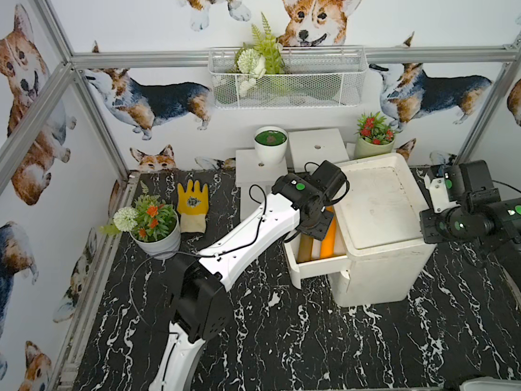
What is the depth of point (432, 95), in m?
1.067
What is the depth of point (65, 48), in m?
0.898
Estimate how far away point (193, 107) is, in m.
1.078
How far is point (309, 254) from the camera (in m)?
0.820
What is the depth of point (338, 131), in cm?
102.1
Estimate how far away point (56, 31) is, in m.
0.864
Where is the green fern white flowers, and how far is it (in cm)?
(263, 54), 82.7 cm
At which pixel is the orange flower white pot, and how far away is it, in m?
(154, 227), 0.923 m
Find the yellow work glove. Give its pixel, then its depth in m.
(192, 201), 1.132 m
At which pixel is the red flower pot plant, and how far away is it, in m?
(375, 135), 0.950 m
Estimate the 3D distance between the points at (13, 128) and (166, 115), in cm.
43.0
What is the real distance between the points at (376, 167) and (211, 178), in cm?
57.8
